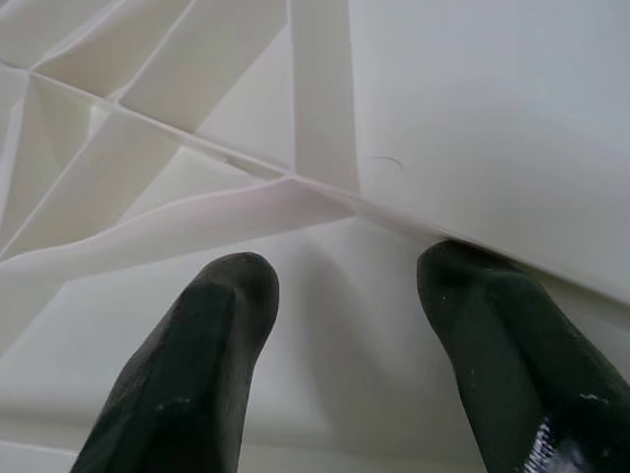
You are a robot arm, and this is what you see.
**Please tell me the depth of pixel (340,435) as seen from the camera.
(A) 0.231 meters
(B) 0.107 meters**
(B) 0.107 meters

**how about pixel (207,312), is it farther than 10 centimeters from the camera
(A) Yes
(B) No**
(B) No

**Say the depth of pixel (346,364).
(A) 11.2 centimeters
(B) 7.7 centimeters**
(A) 11.2 centimeters

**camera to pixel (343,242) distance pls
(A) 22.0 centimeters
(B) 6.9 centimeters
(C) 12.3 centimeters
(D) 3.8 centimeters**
(C) 12.3 centimeters

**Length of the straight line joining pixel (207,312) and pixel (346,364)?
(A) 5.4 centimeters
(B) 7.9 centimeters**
(A) 5.4 centimeters

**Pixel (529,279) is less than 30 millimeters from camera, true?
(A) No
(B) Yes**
(A) No

